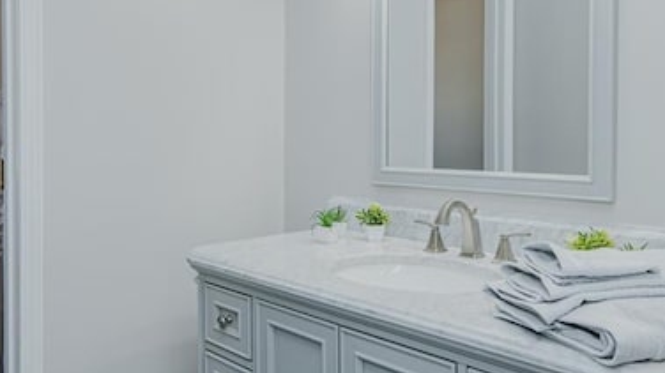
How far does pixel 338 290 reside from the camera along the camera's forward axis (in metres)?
1.23

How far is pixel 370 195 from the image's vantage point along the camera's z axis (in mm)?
1950

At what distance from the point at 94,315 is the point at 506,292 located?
1.27 m

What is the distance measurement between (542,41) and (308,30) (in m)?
0.88

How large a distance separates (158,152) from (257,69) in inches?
18.8

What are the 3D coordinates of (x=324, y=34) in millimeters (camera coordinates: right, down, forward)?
(-28, -512, 2062)

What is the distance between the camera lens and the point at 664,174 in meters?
1.29

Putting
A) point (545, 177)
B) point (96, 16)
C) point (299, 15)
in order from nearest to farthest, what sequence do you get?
point (545, 177)
point (96, 16)
point (299, 15)

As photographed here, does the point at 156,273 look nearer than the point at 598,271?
No

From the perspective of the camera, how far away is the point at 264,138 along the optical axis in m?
2.19

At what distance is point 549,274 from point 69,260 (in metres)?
1.33

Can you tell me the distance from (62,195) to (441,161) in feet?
3.50

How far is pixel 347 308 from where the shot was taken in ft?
3.89

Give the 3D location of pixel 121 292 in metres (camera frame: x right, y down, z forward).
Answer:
(-0.63, 0.32, 1.87)

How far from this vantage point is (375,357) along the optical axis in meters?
1.17

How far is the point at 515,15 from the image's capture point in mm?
1546

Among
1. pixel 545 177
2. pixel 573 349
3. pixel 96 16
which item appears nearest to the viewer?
pixel 573 349

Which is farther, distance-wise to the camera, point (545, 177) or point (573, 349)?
point (545, 177)

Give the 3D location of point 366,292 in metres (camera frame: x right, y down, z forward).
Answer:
(0.06, 0.20, 1.20)

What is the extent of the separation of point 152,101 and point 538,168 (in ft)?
3.72

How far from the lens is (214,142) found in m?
2.05

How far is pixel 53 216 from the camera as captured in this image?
5.63ft

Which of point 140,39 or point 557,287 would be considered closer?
point 557,287
